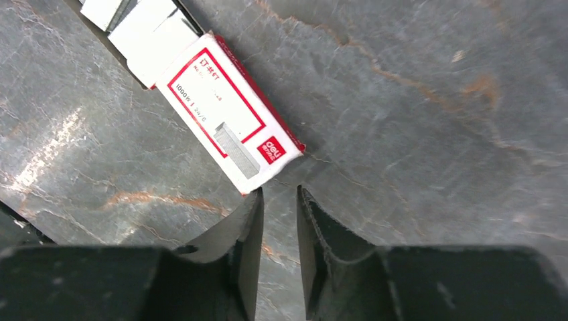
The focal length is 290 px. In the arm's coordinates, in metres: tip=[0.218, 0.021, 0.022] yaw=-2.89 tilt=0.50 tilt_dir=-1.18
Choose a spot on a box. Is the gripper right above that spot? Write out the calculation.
Box: at (182, 61)
Spot straight below the gripper: (282, 178)
Offset right in the picture ≈ -0.042 m
Offset up in the picture ≈ 0.065 m
Picture right, in the arm's axes = (cos(yaw), sin(yaw)) = (cos(-2.89), sin(-2.89)) = (-0.969, -0.249)
Picture up, in the arm's axes = (-sin(yaw), cos(yaw)) = (0.249, -0.969)
Move = offset right × picture right + offset up × picture up = -0.042 × (-0.969, -0.249) + 0.065 × (0.249, -0.969) = (0.057, -0.053) m
New position = tip + move = (0.218, 0.021) + (0.057, -0.053) = (0.275, -0.032) m
Distance to move = √(0.057² + (-0.053)²) = 0.078 m
Lined up (within 0.02 m)? 0.078 ≥ 0.02, so no
